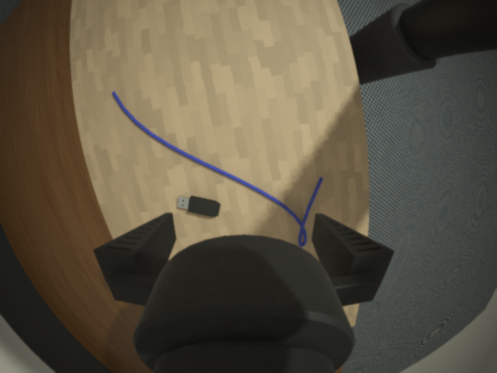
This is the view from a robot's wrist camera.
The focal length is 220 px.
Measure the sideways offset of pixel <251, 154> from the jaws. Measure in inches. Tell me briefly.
0.3 inches right.

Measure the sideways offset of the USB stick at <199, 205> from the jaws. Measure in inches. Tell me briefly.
1.8 inches left.

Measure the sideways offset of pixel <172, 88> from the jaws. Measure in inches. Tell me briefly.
2.8 inches left.

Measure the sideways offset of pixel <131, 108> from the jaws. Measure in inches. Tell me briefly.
4.6 inches left.

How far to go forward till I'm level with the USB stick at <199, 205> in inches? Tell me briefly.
About 3.5 inches.

